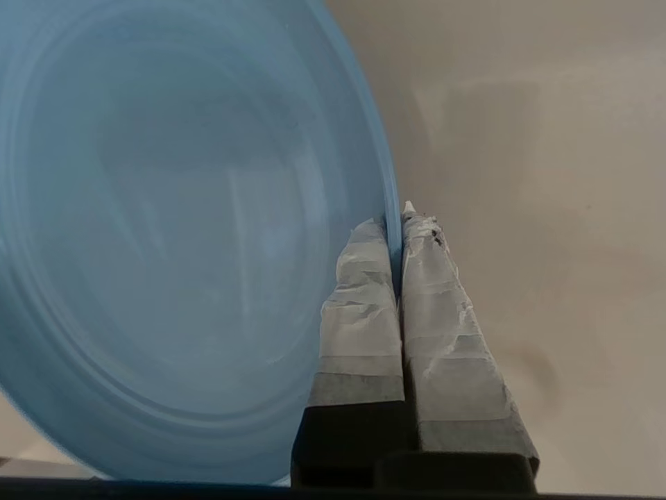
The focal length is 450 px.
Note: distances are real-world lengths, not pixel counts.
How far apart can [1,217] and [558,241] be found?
0.219 m

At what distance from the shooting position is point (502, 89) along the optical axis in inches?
5.13

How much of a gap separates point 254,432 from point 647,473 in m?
0.148

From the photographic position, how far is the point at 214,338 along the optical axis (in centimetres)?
20.3

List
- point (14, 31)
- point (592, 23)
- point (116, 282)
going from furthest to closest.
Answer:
point (116, 282) → point (14, 31) → point (592, 23)

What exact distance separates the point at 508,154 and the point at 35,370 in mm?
209

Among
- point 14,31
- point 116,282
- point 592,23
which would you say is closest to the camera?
point 592,23

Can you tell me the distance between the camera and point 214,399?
19.9cm

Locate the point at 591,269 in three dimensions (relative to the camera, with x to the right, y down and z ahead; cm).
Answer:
(8.0, 0.6, 13.5)

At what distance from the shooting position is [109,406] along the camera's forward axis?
20.3 cm

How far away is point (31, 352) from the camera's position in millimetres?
200

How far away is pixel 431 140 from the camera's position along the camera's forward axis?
14.0 cm

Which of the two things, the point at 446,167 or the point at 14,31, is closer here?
the point at 446,167

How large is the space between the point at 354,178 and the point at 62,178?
0.430 ft

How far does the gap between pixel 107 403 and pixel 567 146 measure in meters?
0.210

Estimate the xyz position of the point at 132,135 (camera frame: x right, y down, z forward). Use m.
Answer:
(-0.083, -0.048, 0.191)

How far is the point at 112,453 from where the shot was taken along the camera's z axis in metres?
0.193

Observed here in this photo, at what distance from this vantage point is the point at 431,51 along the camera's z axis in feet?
0.440

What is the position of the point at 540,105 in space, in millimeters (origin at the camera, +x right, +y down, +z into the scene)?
(61, -43, 128)

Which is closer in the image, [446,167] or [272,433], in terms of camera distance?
[446,167]

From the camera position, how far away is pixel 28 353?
199 millimetres

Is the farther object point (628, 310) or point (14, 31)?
point (14, 31)

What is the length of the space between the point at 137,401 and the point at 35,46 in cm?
15.0
